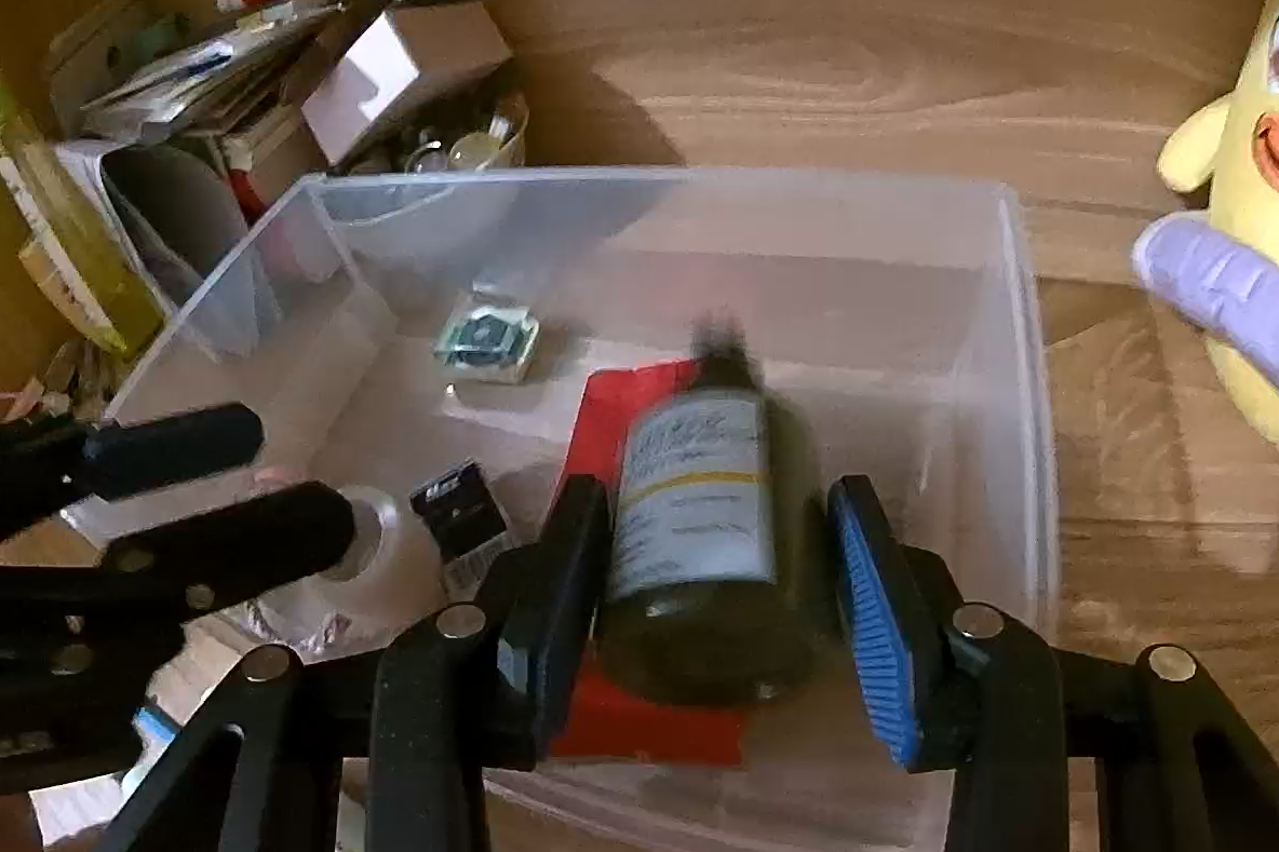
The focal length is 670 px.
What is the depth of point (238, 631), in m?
0.175
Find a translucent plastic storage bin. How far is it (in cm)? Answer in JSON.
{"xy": [883, 299], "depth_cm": 19.9}
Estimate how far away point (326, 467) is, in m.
0.225
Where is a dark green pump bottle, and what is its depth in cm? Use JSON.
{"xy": [714, 611], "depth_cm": 8.9}
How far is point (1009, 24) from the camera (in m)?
0.223
